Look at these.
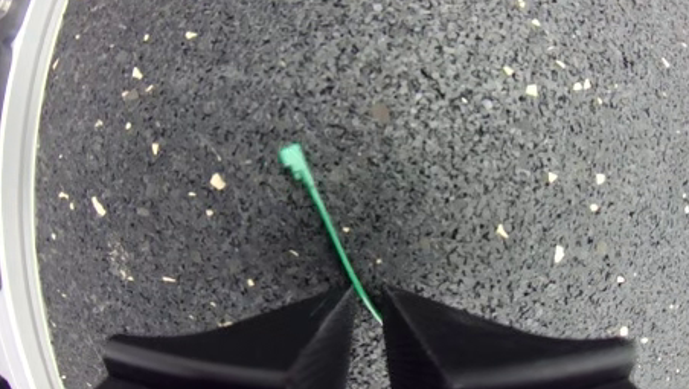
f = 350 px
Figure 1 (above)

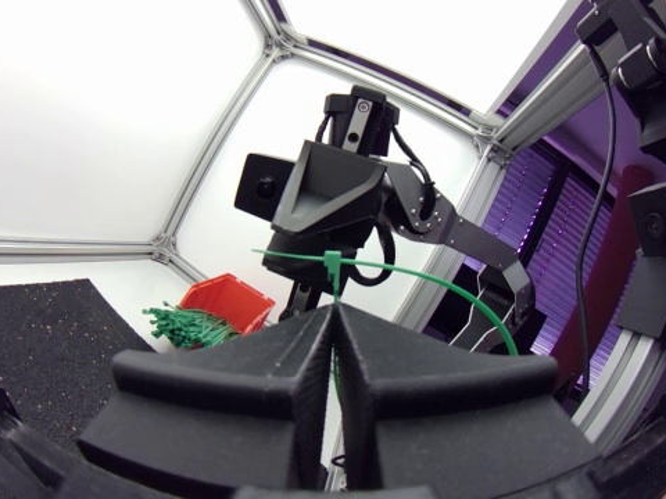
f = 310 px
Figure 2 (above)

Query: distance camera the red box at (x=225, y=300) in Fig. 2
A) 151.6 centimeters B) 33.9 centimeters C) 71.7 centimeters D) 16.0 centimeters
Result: C)
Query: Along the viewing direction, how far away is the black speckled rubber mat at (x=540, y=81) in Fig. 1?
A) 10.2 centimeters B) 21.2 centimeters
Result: A)
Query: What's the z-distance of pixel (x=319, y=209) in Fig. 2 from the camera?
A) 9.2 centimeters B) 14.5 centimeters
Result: B)
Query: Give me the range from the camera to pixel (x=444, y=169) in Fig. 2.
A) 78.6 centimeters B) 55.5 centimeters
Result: A)
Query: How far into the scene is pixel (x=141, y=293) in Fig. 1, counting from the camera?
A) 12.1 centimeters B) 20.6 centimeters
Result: A)
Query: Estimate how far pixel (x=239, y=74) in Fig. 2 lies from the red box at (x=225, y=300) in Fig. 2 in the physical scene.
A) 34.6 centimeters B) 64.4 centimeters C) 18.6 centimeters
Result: B)
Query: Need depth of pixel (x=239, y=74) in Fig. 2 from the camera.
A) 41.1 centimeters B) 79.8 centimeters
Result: B)
